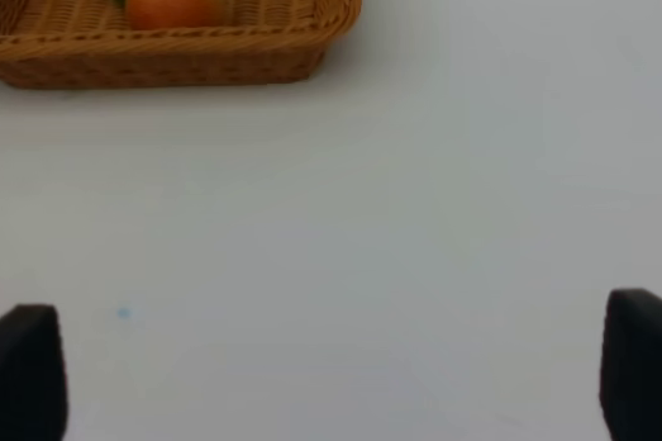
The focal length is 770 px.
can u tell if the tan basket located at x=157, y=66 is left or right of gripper Left
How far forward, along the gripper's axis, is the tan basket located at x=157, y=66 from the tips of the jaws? Roughly 40.5 centimeters
